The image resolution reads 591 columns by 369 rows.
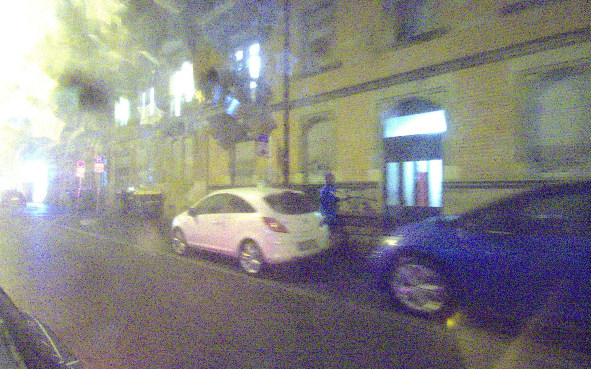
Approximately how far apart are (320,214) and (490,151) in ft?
12.6

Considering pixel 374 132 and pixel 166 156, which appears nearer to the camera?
pixel 374 132

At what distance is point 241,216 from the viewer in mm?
5333

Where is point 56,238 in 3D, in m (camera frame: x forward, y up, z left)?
(9.66, -1.68, 7.38)

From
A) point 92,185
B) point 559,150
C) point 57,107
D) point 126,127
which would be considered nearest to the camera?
point 559,150

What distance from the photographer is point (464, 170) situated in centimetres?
667

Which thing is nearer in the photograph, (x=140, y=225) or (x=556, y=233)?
(x=556, y=233)

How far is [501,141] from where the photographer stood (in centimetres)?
626

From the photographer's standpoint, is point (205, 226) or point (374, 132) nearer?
point (205, 226)

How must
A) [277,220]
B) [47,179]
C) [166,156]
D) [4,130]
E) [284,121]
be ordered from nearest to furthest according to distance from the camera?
[277,220], [284,121], [166,156], [47,179], [4,130]

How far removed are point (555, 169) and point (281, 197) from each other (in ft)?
17.3

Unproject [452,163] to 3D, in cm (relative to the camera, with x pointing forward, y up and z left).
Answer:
(686, 43, -360)

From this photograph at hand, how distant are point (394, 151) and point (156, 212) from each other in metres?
11.6

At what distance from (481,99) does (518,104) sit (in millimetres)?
662

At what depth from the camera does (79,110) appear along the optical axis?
25.9m

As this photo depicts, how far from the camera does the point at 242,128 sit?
11.5 m

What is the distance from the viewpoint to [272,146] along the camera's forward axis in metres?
10.3

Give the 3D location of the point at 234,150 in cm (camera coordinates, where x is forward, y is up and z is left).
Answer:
(1200, 126, 220)

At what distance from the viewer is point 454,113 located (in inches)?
269

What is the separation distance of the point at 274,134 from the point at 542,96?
689 centimetres

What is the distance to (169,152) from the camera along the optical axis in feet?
49.8

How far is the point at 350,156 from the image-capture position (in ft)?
28.1

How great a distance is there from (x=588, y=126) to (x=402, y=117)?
4243mm
